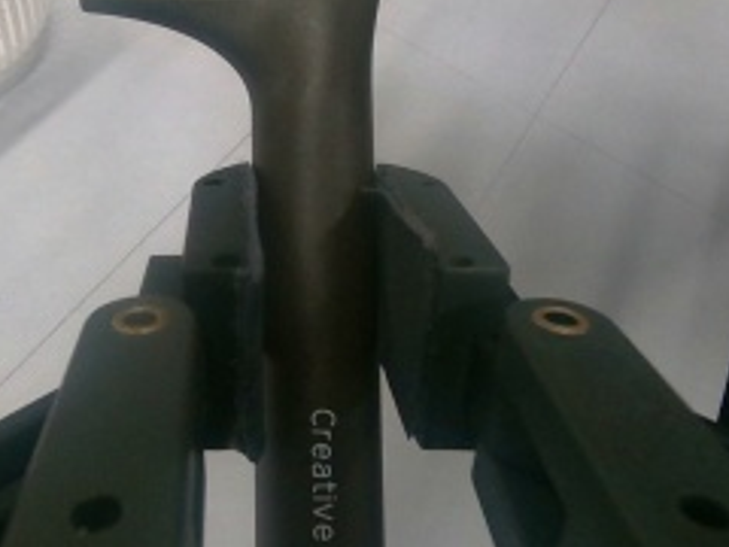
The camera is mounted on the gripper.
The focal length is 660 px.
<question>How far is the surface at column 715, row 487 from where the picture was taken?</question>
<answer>0.061 m</answer>
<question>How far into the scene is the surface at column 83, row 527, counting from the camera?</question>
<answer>0.051 m</answer>
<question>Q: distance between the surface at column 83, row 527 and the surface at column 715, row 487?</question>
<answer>0.054 m</answer>
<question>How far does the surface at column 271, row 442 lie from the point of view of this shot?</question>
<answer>0.094 m</answer>
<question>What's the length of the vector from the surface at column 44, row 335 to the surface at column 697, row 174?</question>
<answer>0.285 m</answer>
